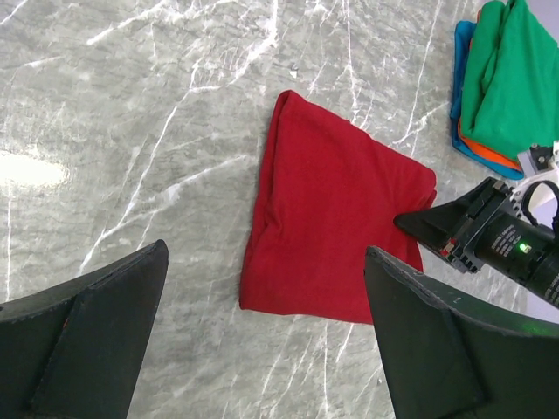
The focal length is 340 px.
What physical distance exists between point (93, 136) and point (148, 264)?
179mm

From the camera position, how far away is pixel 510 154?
0.52 meters

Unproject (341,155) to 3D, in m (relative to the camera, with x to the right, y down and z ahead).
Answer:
(0.070, -0.062, 0.376)

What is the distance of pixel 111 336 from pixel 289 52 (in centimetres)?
34.3

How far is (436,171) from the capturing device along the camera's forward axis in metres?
0.51

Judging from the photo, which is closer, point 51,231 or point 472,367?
point 472,367

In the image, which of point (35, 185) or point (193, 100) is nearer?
point (35, 185)

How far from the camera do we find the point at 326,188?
365 millimetres

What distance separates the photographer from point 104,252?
262mm

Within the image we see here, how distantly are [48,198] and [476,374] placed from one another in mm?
274

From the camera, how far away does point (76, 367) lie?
0.08m

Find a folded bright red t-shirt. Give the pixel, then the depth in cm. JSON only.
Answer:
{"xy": [336, 227], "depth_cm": 37.0}

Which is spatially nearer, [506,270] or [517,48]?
[506,270]

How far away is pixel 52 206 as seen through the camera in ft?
0.80

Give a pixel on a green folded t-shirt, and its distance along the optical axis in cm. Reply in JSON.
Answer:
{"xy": [515, 78], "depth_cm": 48.5}

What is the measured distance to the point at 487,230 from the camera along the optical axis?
0.35 meters

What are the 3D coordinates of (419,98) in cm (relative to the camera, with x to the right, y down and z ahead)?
(20.5, -16.4, 49.2)

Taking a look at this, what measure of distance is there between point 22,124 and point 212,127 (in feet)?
0.47

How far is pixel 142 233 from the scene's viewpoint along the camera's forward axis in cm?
27.8
